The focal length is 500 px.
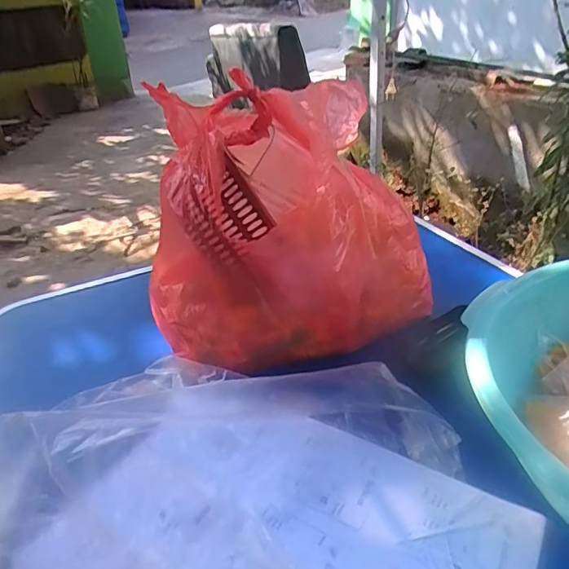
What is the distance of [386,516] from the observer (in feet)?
1.160

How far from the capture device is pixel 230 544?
0.336 metres

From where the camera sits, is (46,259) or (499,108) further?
(46,259)

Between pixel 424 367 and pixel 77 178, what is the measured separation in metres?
2.384

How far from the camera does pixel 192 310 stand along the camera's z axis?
0.471 metres

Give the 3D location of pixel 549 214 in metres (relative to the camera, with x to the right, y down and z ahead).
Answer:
(0.627, -0.165, 1.180)

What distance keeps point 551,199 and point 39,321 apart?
3.676 feet

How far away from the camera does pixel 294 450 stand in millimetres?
396

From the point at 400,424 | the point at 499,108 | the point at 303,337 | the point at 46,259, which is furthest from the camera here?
the point at 46,259

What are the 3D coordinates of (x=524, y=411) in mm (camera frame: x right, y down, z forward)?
(180, 95, 374)

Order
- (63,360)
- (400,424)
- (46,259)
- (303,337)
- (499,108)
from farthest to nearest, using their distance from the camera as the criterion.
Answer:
1. (46,259)
2. (499,108)
3. (63,360)
4. (303,337)
5. (400,424)

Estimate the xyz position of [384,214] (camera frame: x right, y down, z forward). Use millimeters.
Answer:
(95, -67, 476)

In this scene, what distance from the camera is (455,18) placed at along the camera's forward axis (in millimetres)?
1920

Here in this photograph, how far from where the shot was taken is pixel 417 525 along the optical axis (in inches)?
13.59

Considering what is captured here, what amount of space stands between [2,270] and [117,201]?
66.9 centimetres

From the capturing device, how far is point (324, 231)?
393 millimetres

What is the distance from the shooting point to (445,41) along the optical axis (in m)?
2.005

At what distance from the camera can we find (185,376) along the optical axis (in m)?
0.468

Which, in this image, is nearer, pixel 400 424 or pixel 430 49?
pixel 400 424

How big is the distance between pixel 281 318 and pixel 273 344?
1.01 inches

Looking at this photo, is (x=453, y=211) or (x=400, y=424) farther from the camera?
(x=453, y=211)

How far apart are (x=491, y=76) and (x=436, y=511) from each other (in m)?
1.806

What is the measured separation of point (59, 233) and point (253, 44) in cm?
128.3
